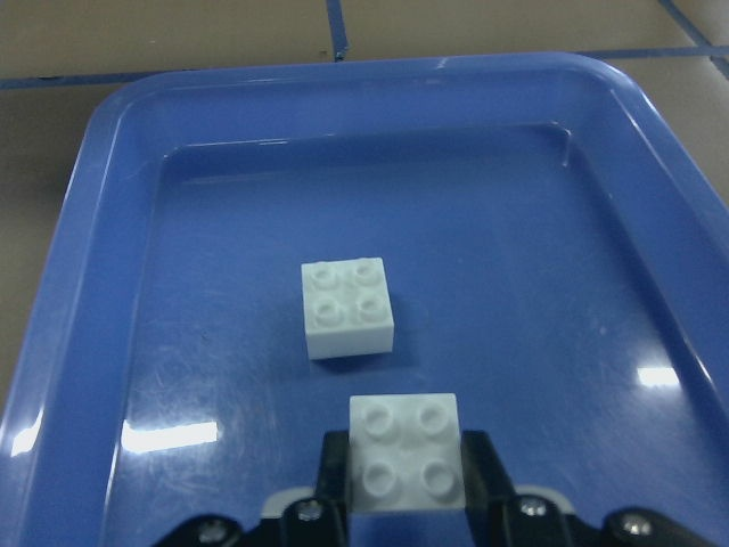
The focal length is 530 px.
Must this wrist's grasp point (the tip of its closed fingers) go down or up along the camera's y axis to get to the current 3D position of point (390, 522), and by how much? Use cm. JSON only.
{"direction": "down", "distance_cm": 2.2}

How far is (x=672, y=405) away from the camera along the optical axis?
19.5 centimetres

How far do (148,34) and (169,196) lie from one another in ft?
0.522

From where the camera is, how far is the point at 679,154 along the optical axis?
0.763 feet

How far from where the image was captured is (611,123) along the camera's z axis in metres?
0.263

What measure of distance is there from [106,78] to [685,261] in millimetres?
325

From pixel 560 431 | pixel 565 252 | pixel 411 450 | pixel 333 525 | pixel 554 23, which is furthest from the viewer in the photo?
pixel 554 23

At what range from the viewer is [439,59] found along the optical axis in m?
0.276

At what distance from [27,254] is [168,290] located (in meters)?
0.071

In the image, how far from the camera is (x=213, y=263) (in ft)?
0.762

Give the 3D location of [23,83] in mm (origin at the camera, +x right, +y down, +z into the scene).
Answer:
(-205, -113, 314)

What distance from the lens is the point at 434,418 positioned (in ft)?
0.515

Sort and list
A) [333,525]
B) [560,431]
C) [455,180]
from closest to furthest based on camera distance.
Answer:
1. [333,525]
2. [560,431]
3. [455,180]

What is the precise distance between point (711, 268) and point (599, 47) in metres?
0.205

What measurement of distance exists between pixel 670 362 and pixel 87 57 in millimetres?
362

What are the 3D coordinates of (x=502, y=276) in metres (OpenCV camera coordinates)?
(0.059, 0.001, 0.230)

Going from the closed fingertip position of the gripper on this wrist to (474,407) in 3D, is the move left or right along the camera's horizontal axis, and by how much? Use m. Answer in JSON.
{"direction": "right", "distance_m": 0.028}

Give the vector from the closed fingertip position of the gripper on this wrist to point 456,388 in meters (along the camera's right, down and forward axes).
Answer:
(0.022, -0.015, 0.038)

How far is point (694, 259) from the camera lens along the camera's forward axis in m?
0.212

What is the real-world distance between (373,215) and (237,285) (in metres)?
0.071

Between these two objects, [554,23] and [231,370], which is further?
[554,23]

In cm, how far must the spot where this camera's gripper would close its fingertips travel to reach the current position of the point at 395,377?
4.4

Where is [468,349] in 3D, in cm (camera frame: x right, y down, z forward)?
(4.0, 3.0, 20.8)

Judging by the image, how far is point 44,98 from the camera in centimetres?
30.5

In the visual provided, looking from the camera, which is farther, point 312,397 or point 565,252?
point 565,252

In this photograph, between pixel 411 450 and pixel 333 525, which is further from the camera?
pixel 411 450

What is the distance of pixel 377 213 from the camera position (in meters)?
0.251
